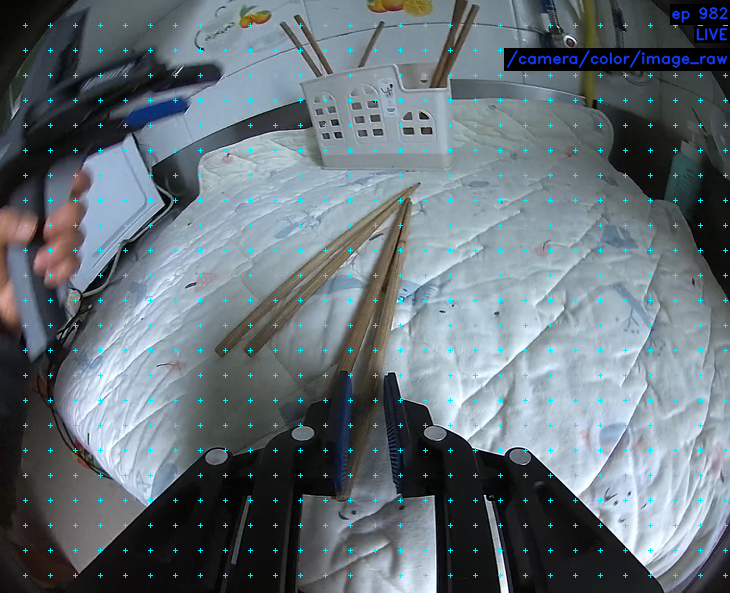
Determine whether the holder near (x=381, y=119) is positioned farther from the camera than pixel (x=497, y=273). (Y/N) Y
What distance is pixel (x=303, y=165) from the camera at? approx. 42.0 cm
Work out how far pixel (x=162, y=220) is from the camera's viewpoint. approx. 50.3 cm
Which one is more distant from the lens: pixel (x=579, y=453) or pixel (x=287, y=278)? pixel (x=287, y=278)
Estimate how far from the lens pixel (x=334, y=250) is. approx. 21.9 cm
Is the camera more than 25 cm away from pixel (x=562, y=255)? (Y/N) N
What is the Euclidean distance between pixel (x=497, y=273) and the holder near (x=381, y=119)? approx. 24.6 cm
